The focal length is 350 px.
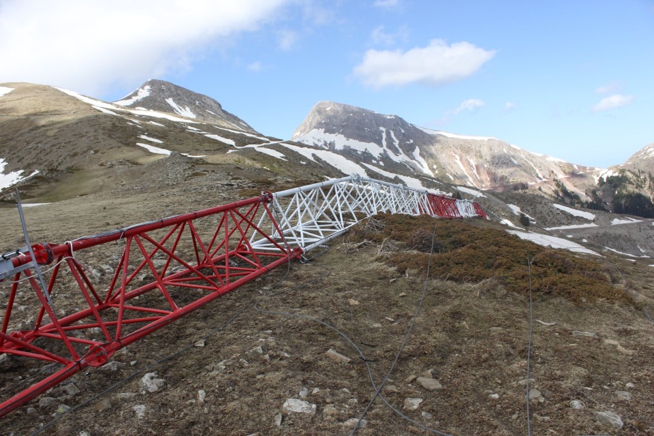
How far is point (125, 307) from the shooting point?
21.3ft

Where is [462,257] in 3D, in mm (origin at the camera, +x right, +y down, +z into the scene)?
(4112, 1206, 10719)

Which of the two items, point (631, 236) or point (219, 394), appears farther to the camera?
point (631, 236)

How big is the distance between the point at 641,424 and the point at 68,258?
8359 millimetres

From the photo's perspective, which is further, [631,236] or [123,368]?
[631,236]

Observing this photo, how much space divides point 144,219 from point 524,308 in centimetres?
1625

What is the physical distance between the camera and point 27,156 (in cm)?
5375

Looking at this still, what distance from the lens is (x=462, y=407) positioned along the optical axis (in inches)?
188

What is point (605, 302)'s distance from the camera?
792 cm

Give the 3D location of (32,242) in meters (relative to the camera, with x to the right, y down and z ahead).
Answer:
(-10.99, 0.93, 13.22)

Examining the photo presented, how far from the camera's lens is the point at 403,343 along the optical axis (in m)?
6.44

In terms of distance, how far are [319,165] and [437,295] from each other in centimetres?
5779

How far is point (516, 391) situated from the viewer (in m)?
5.03

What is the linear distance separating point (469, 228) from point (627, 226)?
235 ft

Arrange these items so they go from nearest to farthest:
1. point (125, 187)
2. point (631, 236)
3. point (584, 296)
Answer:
point (584, 296)
point (125, 187)
point (631, 236)

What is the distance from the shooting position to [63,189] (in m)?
34.4

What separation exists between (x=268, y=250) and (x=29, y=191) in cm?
3364

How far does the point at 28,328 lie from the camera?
676 cm

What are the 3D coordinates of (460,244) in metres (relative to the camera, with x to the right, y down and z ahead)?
(4.89, 0.99, 13.00)

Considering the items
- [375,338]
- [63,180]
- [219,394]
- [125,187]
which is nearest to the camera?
[219,394]

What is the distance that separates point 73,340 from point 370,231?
10.7 metres

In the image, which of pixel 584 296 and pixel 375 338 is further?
pixel 584 296

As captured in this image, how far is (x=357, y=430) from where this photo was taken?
4301 mm
